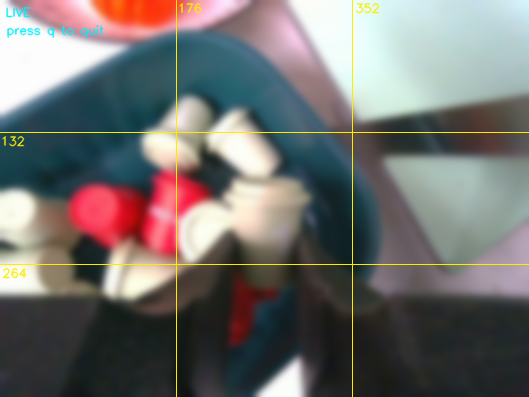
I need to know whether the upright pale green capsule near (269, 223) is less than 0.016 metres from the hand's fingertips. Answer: no
